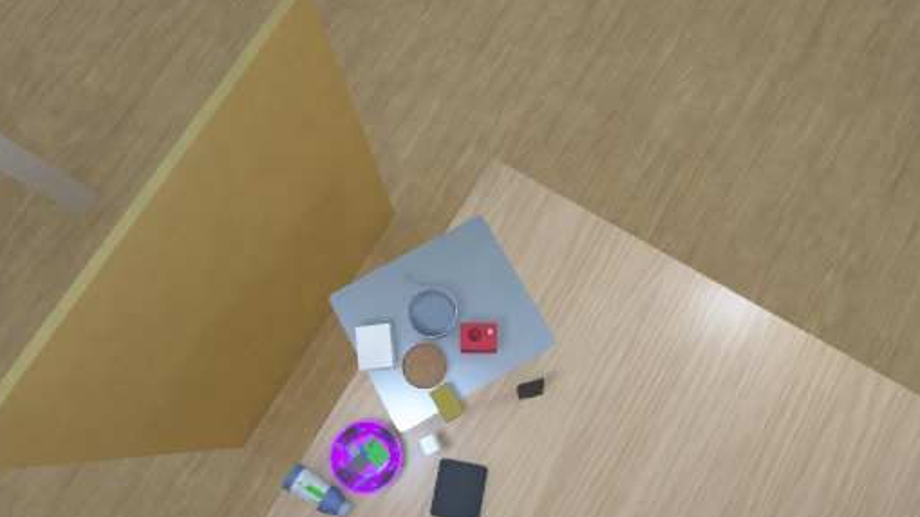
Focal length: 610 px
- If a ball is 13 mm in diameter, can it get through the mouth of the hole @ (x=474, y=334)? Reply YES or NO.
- YES
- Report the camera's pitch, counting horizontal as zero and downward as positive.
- about 74 deg
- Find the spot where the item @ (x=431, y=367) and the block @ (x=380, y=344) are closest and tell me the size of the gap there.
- about 11 mm
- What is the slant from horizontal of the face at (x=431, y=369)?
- about 1 deg
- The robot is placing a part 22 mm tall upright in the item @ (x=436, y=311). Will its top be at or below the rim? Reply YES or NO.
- YES
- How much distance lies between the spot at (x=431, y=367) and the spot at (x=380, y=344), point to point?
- about 102 mm
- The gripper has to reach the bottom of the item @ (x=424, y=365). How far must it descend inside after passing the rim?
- about 11 mm
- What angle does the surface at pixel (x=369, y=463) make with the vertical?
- about 90 deg
